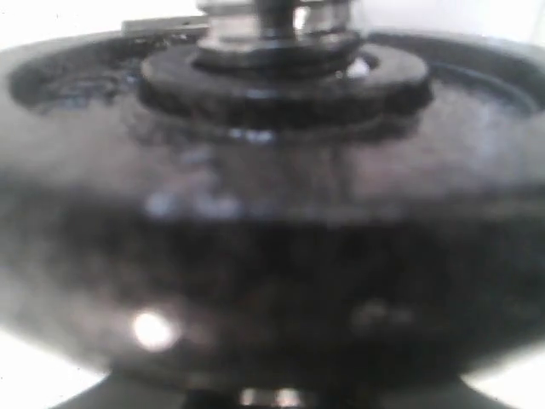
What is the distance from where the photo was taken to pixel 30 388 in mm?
211

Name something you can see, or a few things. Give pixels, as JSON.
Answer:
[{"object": "blurred black disc", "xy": [272, 239]}]
